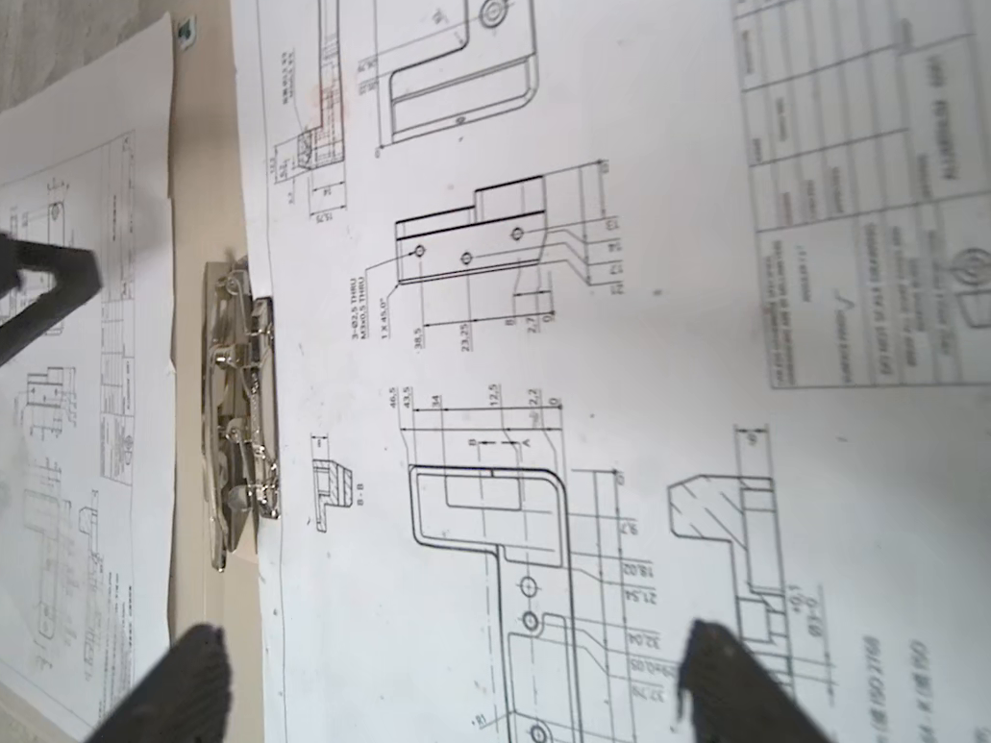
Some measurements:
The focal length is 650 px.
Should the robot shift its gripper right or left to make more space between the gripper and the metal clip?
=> Right
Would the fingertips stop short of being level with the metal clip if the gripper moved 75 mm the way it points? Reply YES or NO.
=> YES
